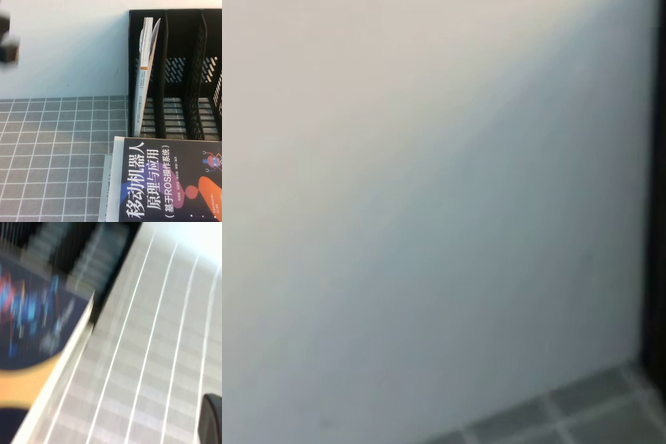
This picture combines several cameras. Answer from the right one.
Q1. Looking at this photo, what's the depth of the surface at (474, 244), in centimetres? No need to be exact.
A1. 59 centimetres

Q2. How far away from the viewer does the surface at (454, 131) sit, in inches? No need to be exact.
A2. 21 inches

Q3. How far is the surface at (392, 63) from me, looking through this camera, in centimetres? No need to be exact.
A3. 50 centimetres

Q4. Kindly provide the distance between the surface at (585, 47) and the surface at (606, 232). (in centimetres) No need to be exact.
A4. 12 centimetres

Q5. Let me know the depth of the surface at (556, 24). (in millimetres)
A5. 520 millimetres

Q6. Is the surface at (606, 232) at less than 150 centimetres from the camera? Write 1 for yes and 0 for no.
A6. 1

